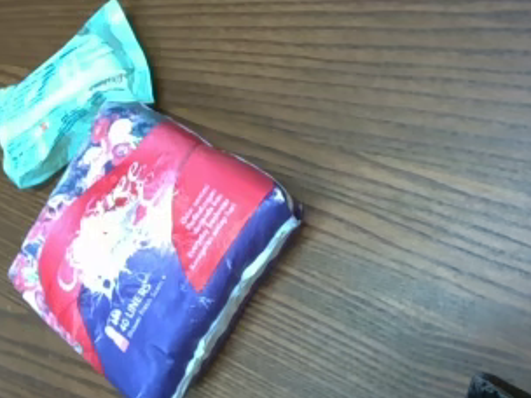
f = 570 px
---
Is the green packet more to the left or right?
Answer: left
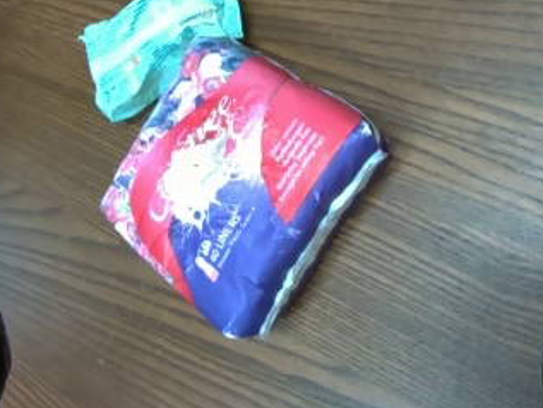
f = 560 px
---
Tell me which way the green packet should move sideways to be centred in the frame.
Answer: right
